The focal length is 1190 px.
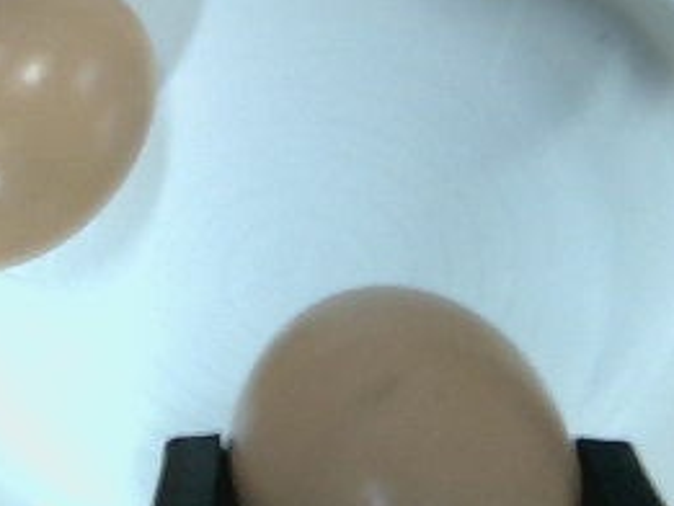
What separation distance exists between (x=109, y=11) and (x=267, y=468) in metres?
0.096

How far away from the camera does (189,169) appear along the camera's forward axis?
0.226 meters

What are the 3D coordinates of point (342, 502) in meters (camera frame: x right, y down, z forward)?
(0.000, 0.025, 0.122)

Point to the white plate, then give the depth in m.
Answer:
(481, 99), 0.220 m

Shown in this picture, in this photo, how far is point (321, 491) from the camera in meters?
0.123

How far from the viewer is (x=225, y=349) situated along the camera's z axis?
25.1cm

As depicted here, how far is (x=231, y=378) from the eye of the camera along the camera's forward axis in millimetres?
255

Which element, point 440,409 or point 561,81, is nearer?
point 440,409

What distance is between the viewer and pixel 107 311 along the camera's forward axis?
0.800ft

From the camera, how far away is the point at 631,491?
0.456ft

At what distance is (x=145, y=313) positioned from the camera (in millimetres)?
244

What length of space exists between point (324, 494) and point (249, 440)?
0.013 metres

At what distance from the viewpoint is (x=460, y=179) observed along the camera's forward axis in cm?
23.0

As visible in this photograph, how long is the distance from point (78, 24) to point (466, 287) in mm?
98

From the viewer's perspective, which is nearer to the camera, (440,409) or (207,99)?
(440,409)

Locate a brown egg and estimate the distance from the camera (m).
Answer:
[404,496], 0.120 m

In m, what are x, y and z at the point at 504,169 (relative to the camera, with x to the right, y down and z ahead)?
(0.032, -0.016, 0.229)

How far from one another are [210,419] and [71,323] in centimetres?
3.8

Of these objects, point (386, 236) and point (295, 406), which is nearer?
point (295, 406)
